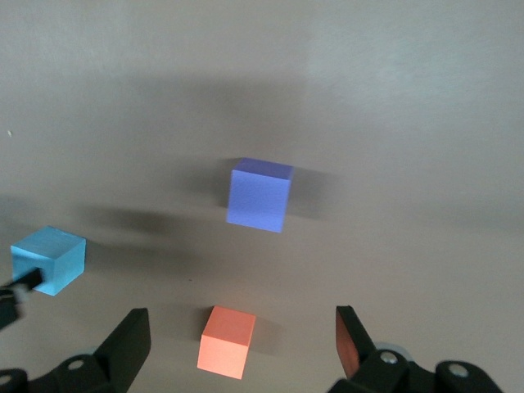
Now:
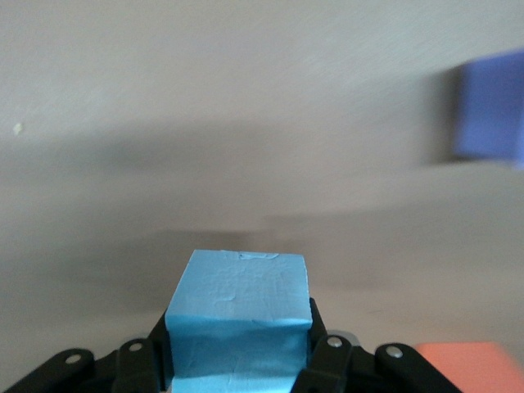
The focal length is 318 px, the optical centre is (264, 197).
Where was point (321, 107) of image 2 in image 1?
[167, 159]
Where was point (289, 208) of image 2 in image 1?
[148, 207]
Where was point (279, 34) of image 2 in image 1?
[149, 118]
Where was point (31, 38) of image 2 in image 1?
[27, 90]
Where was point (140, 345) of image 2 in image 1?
on the gripper
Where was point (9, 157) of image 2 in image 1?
[8, 144]
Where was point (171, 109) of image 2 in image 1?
[92, 141]
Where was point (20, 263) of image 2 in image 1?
[7, 199]
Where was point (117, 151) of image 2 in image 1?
[63, 155]
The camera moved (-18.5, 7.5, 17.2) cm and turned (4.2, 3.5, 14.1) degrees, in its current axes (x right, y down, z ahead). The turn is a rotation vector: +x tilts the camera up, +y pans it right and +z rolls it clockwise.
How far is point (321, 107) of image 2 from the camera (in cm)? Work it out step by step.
Match in image 1: (167, 159)
Lens distortion: small
Corrected for the turn = (167, 159) rotated by (-4.2, -3.5, -14.1) degrees = (142, 209)
Disparity in x = 142 - 321 = -179 px
Pixels from centre = 142 - 264 = -122 px
Depth = (focal length * move right - pixels from centre * move ahead) / disparity = (318 * (-18.5) - (-122) * 17.2) / (-179) = (-5883 - (-2098.4)) / (-179) = -3784.6 / (-179) = 21.1 cm
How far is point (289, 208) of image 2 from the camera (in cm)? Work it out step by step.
Match in image 1: (148, 207)
Lens distortion: small
Corrected for the turn = (148, 207) rotated by (-4.2, -3.5, -14.1) degrees = (134, 262)
Disparity in x = 134 - 289 = -155 px
Pixels from centre = 134 - 264 = -130 px
Depth = (focal length * move right - pixels from centre * move ahead) / disparity = (318 * (-18.5) - (-130) * 17.2) / (-155) = (-5883 - (-2236)) / (-155) = -3647 / (-155) = 23.5 cm
